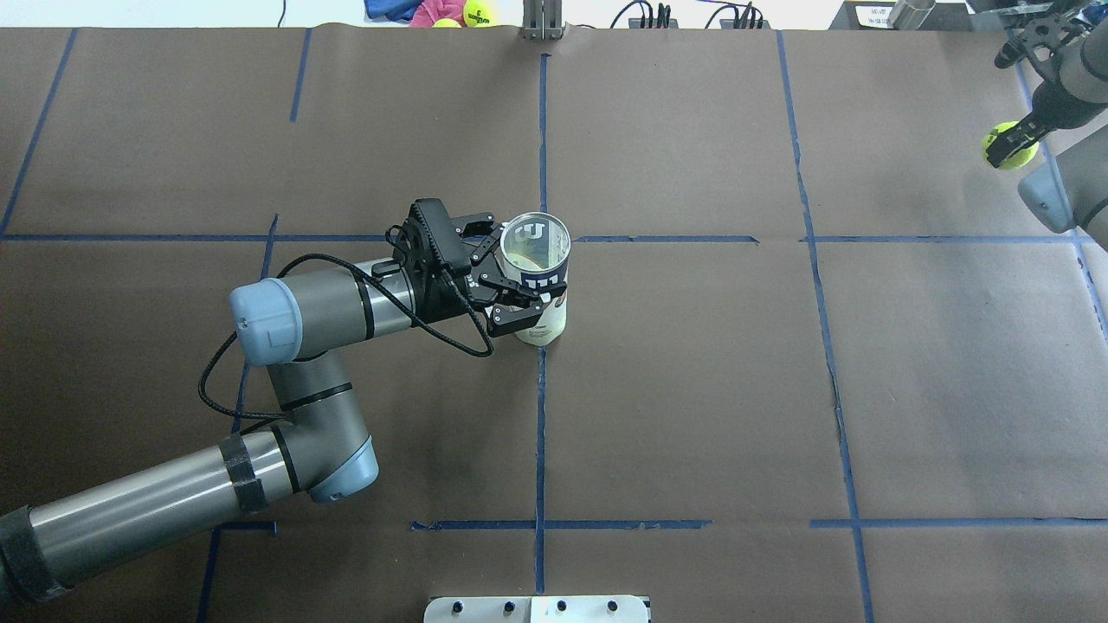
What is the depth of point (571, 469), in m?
0.782
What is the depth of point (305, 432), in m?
0.616
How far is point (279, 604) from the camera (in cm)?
71.8
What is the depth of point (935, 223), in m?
0.908
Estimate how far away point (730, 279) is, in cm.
88.1
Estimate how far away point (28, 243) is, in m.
0.888
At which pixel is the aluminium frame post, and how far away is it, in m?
(542, 19), 0.990 m
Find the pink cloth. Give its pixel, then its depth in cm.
(428, 12), 116.0 cm
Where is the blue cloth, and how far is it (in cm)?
(401, 9), 117.5 cm
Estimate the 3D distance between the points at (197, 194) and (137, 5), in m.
0.578
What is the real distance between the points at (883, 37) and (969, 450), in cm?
69.7
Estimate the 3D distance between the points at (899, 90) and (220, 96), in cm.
111.0
